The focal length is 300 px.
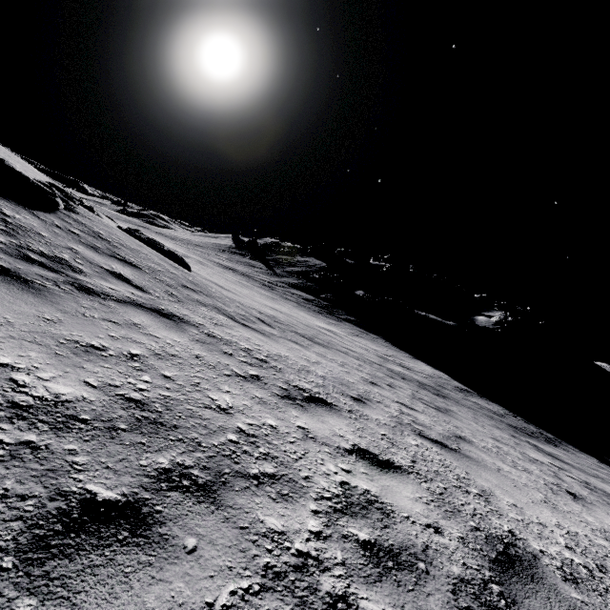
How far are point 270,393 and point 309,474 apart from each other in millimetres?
1185

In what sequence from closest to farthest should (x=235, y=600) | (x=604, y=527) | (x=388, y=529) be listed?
(x=235, y=600)
(x=388, y=529)
(x=604, y=527)

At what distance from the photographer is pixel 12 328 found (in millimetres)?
1931

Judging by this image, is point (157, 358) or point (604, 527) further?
point (604, 527)

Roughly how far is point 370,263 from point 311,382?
5398 centimetres

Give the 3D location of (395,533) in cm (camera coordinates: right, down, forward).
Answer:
(56, 141, 188)

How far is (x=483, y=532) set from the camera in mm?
2467

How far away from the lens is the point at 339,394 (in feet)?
15.2

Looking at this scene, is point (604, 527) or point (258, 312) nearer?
point (604, 527)

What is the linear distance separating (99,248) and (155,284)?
3.54 ft

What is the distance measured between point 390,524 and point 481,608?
55 cm

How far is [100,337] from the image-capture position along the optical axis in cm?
241

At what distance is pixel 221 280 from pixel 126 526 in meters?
16.2

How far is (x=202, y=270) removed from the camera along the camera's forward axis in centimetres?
1722

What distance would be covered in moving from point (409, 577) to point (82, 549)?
5.01ft

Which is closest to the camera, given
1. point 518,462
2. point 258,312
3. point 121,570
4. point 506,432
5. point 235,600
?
point 121,570

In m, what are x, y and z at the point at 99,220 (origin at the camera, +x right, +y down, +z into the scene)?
(-4.72, -1.94, 7.01)

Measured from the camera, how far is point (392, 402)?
6.20m

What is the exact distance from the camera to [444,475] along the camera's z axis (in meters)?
3.38

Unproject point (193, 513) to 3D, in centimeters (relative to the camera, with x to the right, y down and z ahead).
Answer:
(-48, 90, 132)

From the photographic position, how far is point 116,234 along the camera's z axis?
6.79 m

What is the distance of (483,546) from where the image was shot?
2.25 m
